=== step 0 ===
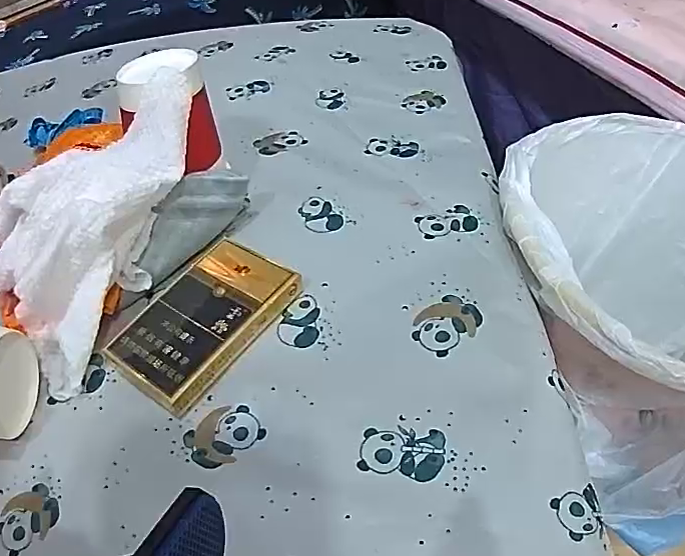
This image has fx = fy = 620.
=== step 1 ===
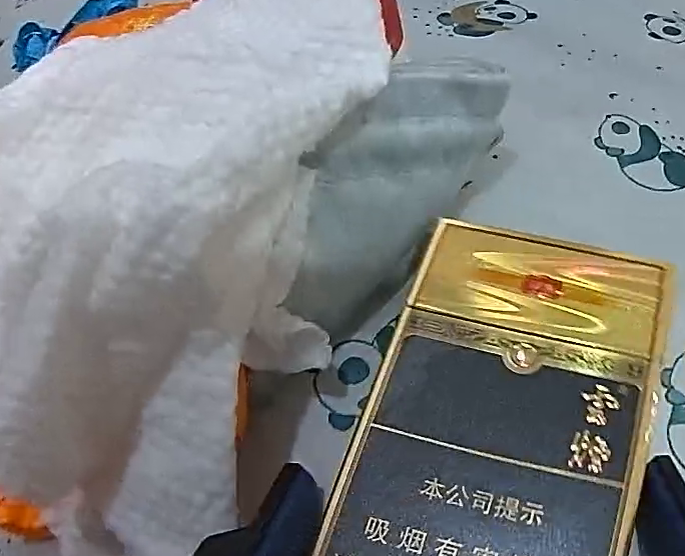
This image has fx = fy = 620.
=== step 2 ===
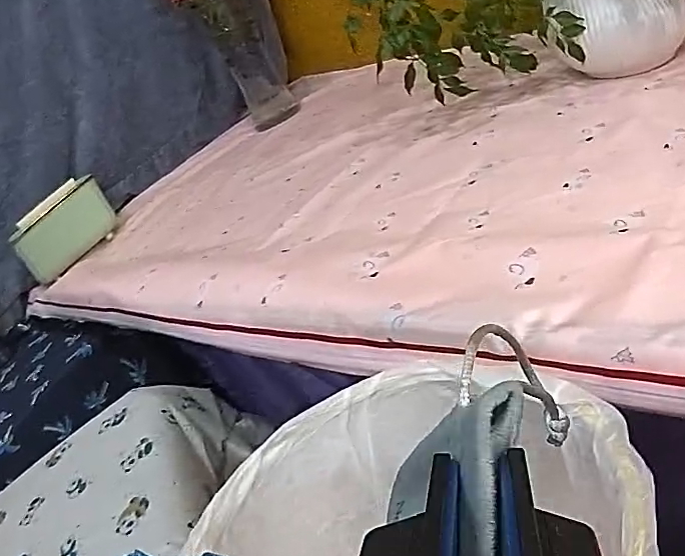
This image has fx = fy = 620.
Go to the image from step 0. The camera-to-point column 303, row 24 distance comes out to 0.594 m.
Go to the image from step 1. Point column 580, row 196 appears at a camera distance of 0.154 m.
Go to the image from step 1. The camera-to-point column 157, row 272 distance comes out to 0.094 m.
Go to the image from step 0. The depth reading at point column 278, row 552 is 0.221 m.
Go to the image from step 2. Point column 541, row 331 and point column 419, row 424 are 0.113 m apart.
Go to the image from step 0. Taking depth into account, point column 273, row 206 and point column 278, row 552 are 0.209 m apart.
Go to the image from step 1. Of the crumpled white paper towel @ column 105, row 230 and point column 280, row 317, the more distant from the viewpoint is point column 280, row 317.
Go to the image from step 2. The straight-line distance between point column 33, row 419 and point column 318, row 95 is 0.807 m.
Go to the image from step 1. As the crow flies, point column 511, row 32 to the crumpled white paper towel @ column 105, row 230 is 0.168 m.
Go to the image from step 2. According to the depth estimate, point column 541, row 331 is 0.303 m from the camera.
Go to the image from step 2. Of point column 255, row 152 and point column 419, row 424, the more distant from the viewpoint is point column 255, row 152.
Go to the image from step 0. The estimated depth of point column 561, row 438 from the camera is 0.245 m.
